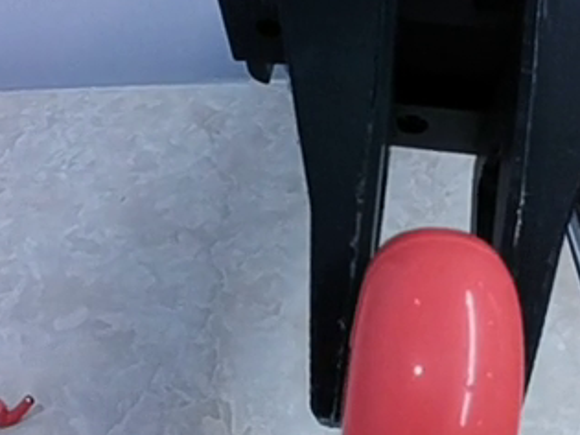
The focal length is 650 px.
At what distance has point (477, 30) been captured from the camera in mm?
122

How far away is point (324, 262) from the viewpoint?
4.14 inches

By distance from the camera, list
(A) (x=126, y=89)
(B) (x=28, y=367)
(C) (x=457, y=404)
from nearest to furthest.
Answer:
(C) (x=457, y=404), (B) (x=28, y=367), (A) (x=126, y=89)

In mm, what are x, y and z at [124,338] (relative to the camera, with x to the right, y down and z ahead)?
(-105, 76, 398)

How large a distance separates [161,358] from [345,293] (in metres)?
0.302

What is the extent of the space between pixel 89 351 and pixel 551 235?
13.77 inches

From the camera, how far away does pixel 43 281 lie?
0.443m

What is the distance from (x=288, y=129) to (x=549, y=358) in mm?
305

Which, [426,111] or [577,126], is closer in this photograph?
[577,126]

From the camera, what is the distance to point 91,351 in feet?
1.286

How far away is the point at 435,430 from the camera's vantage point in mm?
68

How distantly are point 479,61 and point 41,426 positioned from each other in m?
0.326

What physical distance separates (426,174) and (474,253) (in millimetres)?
431

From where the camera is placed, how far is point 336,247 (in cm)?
10.4

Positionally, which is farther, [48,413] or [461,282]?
[48,413]

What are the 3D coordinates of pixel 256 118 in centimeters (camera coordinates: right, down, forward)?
(-3.0, -8.8, 58.3)

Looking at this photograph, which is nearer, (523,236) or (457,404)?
(457,404)

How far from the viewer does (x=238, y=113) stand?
0.596 m

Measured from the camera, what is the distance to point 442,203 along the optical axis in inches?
18.55

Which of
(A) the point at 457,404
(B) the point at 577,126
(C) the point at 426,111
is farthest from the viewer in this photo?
(C) the point at 426,111

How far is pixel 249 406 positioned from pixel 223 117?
311 millimetres

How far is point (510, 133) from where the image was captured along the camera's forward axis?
100 mm

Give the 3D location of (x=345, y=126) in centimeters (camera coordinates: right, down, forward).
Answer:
(0.9, -1.5, 10.3)
